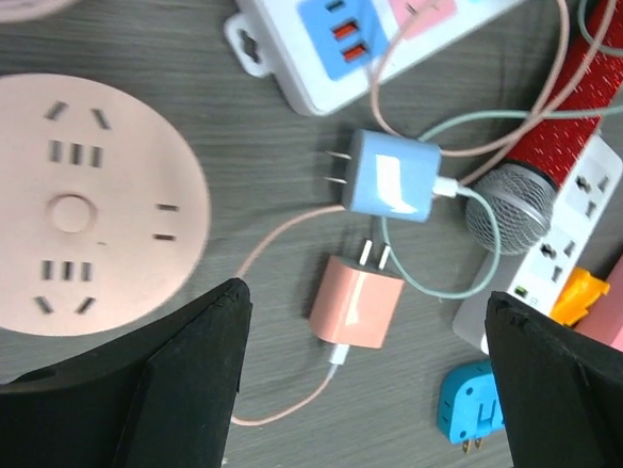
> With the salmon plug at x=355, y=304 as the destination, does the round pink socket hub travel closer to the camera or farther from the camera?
farther
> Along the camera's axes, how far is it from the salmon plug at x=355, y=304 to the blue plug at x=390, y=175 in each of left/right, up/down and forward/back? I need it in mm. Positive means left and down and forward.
(-18, -67, -14)
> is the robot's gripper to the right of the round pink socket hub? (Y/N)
Y.
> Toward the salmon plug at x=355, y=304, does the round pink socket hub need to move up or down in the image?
down
